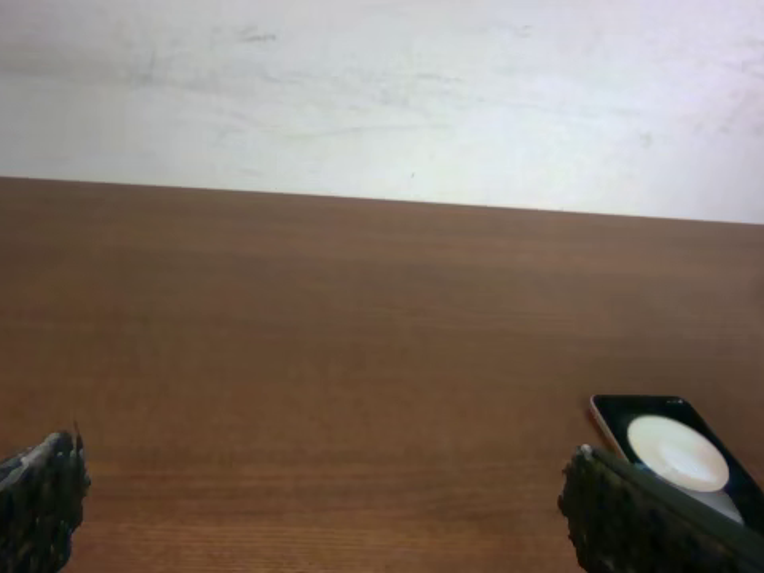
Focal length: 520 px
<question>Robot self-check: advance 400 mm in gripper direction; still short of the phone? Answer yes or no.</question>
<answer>No</answer>
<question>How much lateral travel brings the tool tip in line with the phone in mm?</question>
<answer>Right 208 mm</answer>
